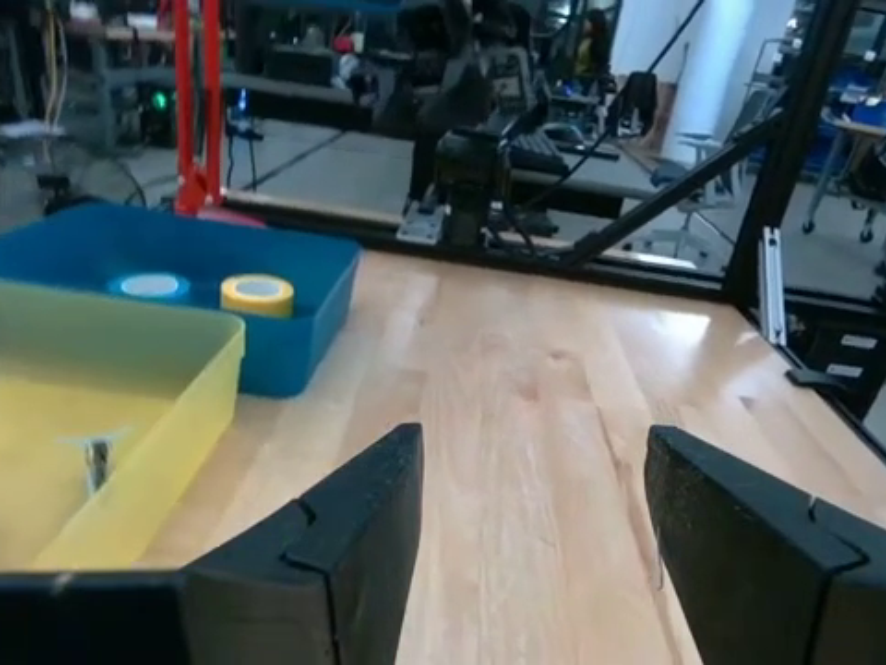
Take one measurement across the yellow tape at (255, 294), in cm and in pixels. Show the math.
Physical size ≈ 5.7 cm
Edge pixels: (222, 295), (292, 295)
Apparent size = 292 - 222 = 70 px
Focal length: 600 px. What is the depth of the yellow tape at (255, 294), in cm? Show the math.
Distance = focal length * physical size / apparent size = 600 * 5.7 / 70 = 48.9 cm
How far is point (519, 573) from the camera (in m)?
0.319
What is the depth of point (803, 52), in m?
0.647
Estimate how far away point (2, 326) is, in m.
0.390
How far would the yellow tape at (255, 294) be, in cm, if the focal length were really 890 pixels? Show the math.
Distance = focal length * physical size / apparent size = 890 * 5.7 / 70 = 72.5 cm
